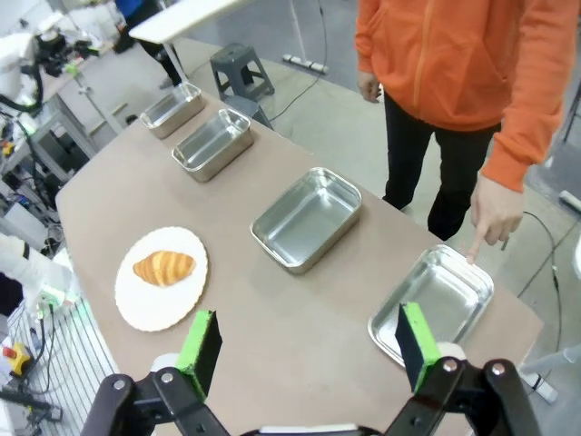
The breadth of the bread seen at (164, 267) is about 7.2cm.
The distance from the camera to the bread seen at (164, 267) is 59.1cm.
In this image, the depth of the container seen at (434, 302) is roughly 48.0cm.
